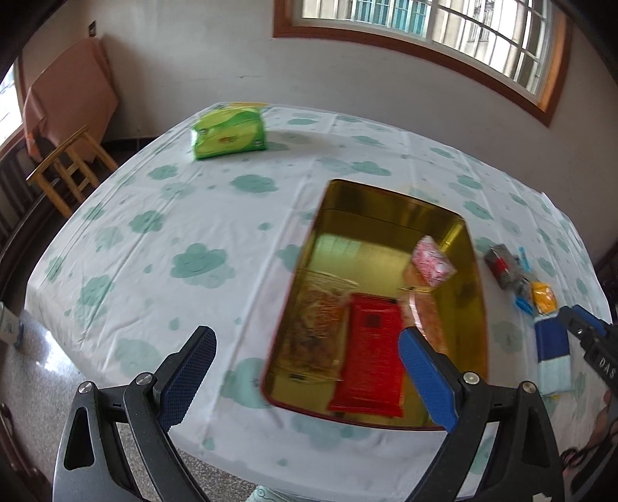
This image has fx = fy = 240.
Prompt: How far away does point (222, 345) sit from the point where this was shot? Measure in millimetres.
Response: 194

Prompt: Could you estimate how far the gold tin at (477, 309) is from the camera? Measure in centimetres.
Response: 18.1

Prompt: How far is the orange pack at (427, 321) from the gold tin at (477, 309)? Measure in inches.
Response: 2.2

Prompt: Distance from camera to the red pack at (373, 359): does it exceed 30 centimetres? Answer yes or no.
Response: no

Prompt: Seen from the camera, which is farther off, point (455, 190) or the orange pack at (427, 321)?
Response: point (455, 190)

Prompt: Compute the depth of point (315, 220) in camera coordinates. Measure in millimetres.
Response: 224

